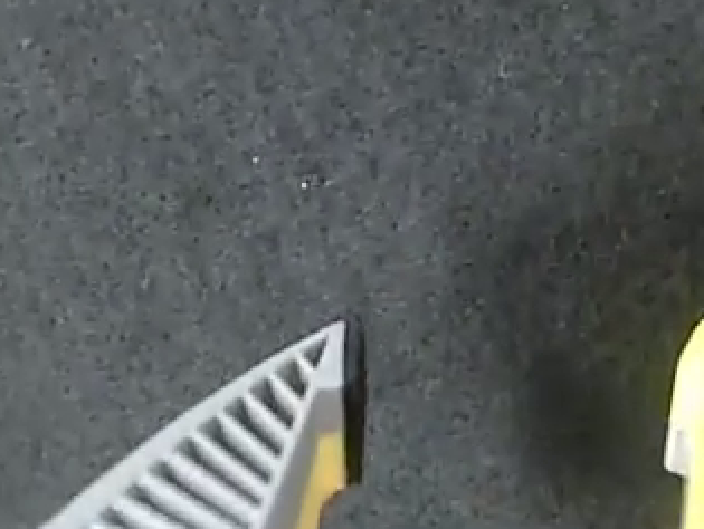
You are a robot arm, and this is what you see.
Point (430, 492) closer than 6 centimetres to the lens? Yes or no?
No.
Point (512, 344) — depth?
Roughly 14.4 centimetres.
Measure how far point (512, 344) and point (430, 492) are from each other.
Roughly 2.5 centimetres.
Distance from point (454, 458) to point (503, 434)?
Roughly 0.8 centimetres.
